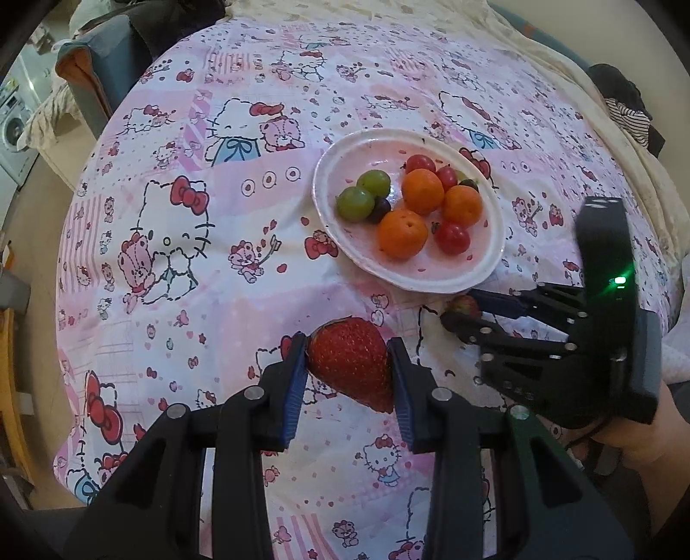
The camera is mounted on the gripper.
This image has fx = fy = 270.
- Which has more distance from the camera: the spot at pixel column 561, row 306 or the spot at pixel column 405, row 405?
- The spot at pixel column 561, row 306.
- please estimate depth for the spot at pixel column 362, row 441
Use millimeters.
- About 160 mm.
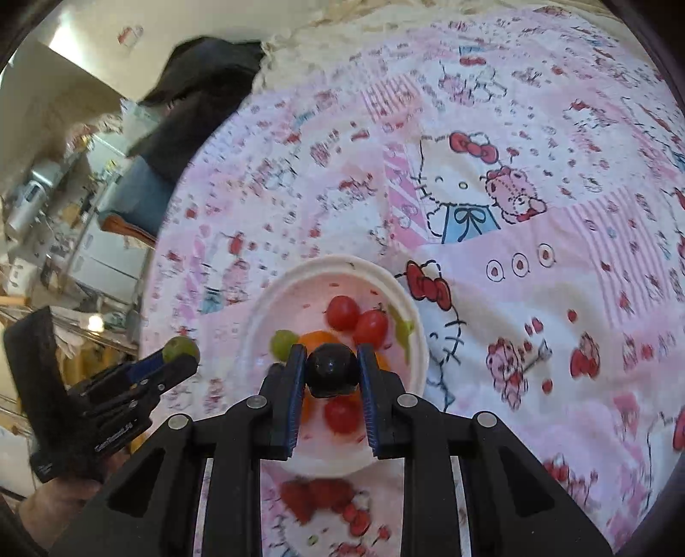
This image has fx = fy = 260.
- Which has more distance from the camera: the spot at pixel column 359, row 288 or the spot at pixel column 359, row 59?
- The spot at pixel column 359, row 59.
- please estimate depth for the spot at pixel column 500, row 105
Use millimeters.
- About 204 mm.
